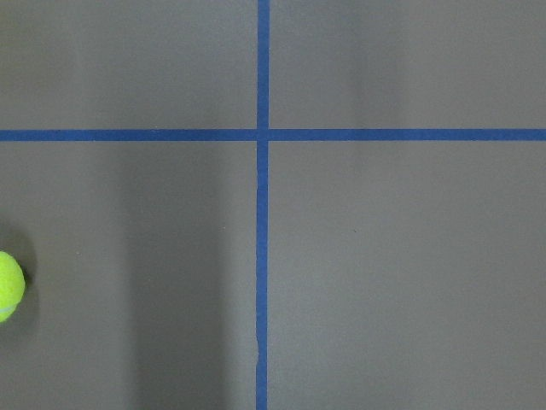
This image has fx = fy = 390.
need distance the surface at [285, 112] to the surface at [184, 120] approx 8.8 cm
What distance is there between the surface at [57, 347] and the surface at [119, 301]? Approximately 7.2 cm.
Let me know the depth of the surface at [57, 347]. I'd estimate 35.7 cm.
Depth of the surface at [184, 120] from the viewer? It's 34.4 cm away.
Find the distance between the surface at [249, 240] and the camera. Approximately 34.8 cm.
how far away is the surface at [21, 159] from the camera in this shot Somewhere near 34.8 cm.
